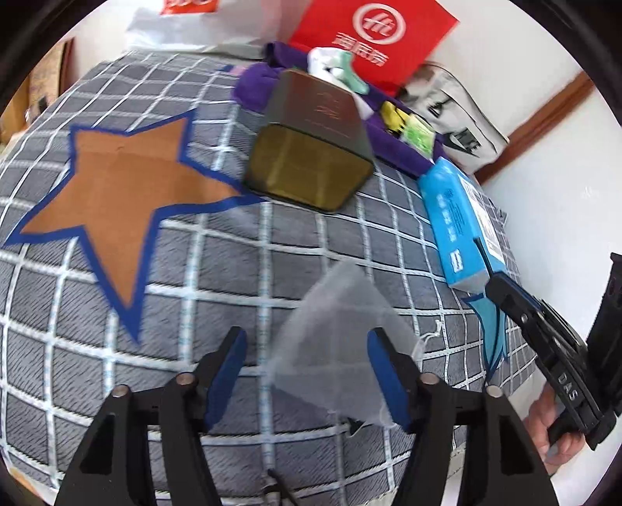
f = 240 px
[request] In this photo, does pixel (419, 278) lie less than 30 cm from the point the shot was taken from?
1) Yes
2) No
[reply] 1)
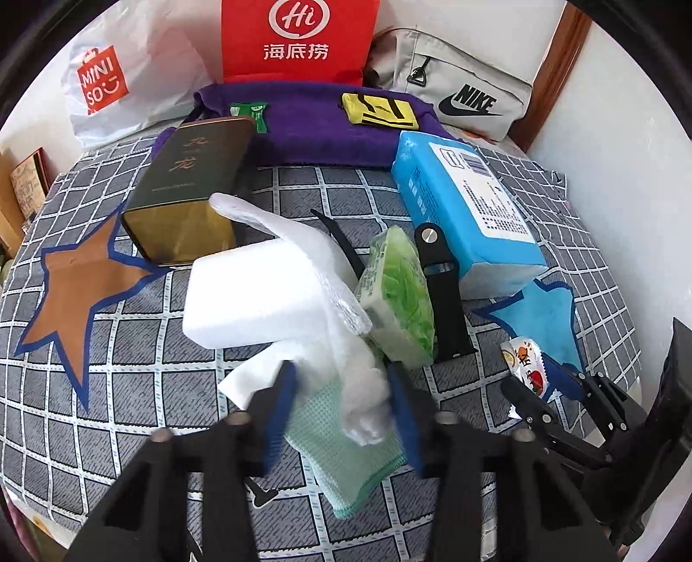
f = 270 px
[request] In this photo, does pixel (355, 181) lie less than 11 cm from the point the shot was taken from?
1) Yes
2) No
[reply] 2)
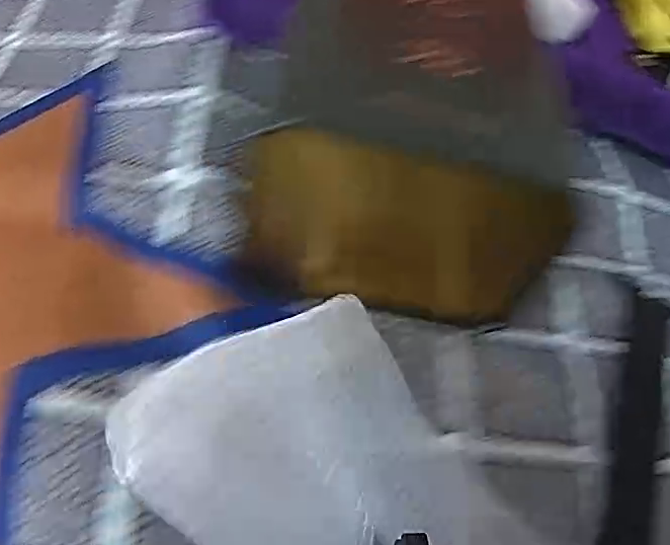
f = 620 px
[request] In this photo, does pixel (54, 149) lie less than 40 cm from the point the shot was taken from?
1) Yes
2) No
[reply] 1)
